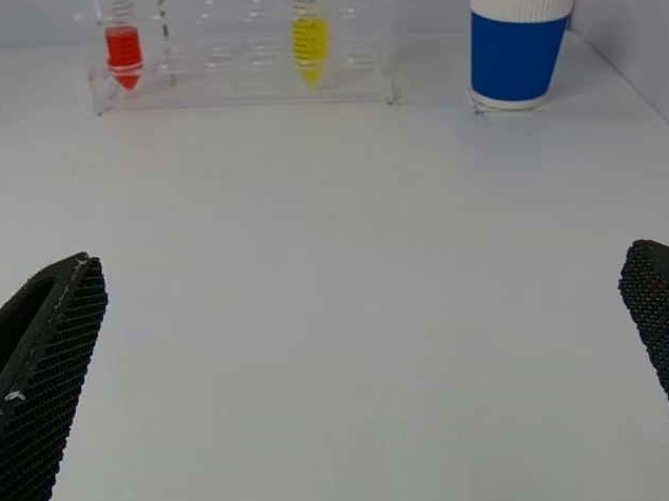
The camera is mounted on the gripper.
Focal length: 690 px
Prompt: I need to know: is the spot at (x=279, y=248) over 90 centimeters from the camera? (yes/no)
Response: no

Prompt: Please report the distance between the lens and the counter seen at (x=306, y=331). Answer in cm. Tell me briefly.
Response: Somewhere near 32.8 centimeters.

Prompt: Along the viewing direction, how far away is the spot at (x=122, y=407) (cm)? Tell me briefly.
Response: 28.7 centimeters.

